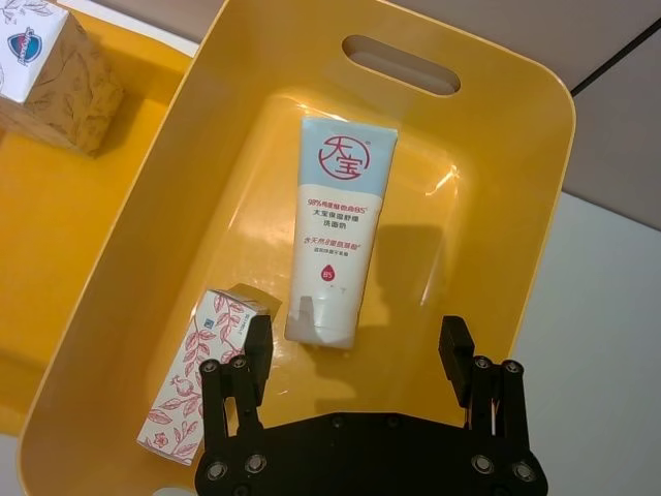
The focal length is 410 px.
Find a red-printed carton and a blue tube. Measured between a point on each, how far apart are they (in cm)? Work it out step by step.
Red-printed carton: at (180, 398), depth: about 23.0 cm
Blue tube: at (336, 228), depth: about 25.4 cm
Difference in the image plane: about 13.2 cm
Depth difference = 25.4 - 23.0 = 2.4 cm
Total distance = sqrt(difference in the image plane^2 + depth difference^2) = sqrt(13.2^2 + 2.4^2) = 13.4 cm
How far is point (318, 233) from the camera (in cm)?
25.6
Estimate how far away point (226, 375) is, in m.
0.144
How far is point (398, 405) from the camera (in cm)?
31.5
